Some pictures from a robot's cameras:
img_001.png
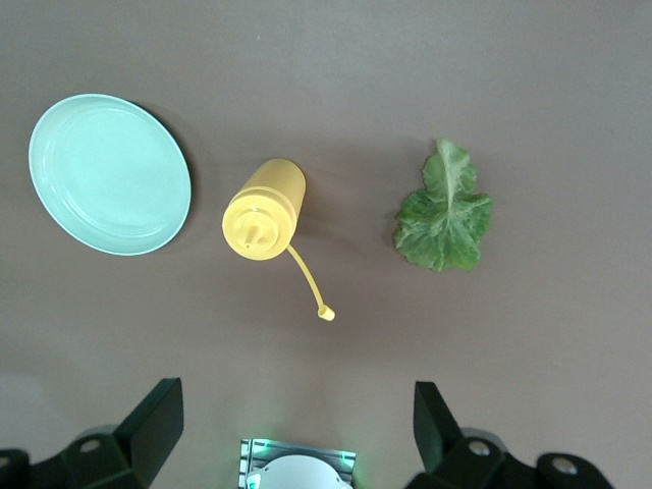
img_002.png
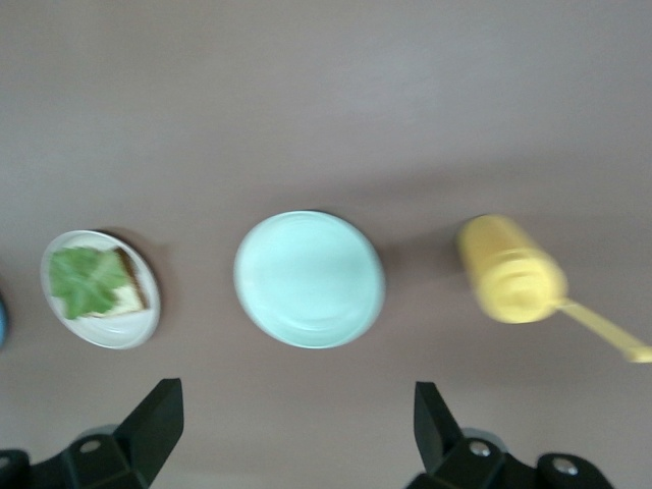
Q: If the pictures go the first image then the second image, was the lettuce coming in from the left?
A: no
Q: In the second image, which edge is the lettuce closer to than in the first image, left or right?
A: left
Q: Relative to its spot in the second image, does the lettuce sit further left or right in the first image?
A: right
